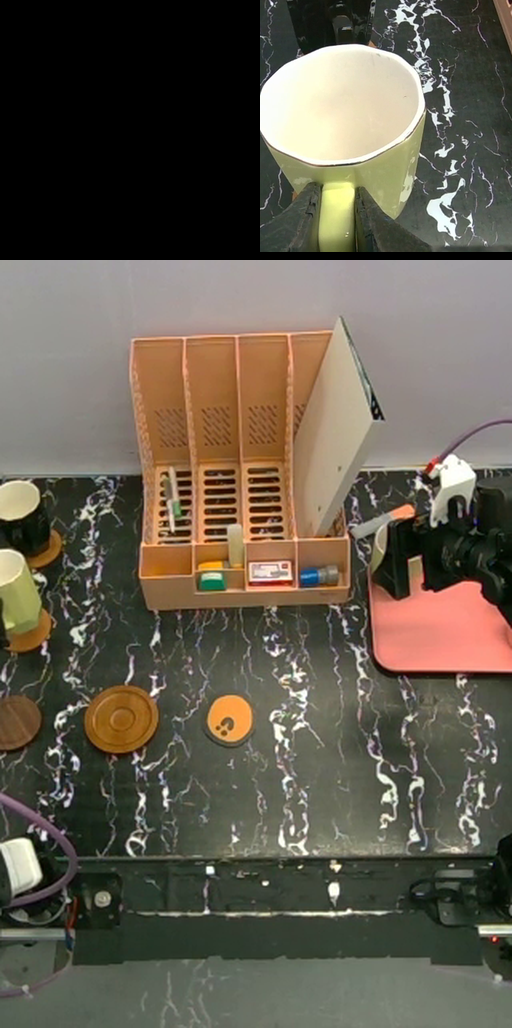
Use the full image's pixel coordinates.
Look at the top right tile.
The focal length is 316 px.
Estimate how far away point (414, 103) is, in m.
0.153
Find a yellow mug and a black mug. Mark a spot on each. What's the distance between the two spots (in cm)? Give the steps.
Yellow mug: pixel (341, 116), depth ~ 18.3 cm
Black mug: pixel (331, 6), depth ~ 25.0 cm
Difference across the image ~ 9.6 cm
Depth difference = 25.0 - 18.3 = 6.7 cm
Total distance = sqrt(difference across the image**2 + depth difference**2) = sqrt(9.6**2 + 6.7**2) = 11.7 cm
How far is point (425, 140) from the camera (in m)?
0.315
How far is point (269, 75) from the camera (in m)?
0.359
